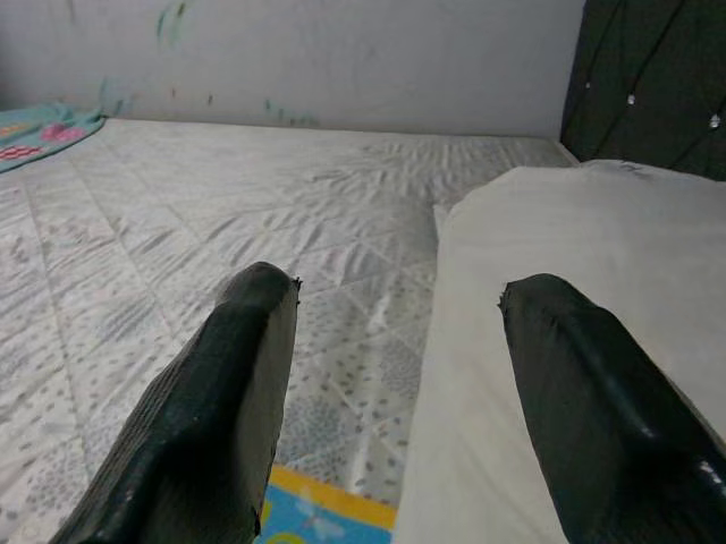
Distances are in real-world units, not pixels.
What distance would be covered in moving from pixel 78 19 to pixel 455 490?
67.16 inches

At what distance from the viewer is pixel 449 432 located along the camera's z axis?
0.761 ft

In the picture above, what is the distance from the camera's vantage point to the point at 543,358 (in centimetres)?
8.1

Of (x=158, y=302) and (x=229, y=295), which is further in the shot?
(x=158, y=302)

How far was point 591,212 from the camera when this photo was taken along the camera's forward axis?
339 millimetres

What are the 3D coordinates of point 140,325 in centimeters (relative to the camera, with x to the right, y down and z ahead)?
(-23.1, 6.1, 47.4)

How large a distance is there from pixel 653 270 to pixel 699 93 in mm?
488

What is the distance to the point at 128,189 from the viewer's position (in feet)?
2.787

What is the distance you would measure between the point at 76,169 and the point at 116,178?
131 mm

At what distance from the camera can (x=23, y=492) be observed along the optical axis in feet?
1.008

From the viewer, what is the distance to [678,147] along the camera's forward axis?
2.051 ft

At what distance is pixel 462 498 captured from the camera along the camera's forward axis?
0.195 meters

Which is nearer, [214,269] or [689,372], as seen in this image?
[689,372]

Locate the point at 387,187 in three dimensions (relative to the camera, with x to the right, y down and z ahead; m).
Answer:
(0.046, -0.152, 0.879)

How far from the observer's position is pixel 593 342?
7.0 cm

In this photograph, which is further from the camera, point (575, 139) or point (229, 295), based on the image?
point (575, 139)

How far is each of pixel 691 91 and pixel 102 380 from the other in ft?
2.526

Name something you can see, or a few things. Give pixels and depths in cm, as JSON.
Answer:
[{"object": "book", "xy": [328, 512], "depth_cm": 29.5}]
